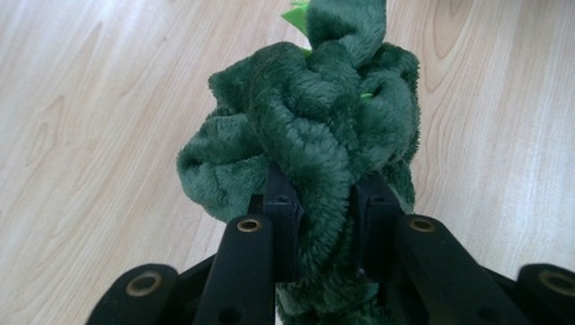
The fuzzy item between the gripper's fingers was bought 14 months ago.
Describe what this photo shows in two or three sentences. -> A black two-fingered gripper is seen from above, with a fuzzy dark green plush item between its fingers. The item is bunched up and has small bright green pieces showing near its top. Below it is a pale surface with a wood grain pattern.
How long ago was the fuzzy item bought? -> 14 months ago
Find out if point (x=555, y=62) is farther than 13 centimeters from the camera -> yes
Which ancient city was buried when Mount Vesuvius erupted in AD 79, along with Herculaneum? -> Pompeii
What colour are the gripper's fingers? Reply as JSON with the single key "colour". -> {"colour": "black"}
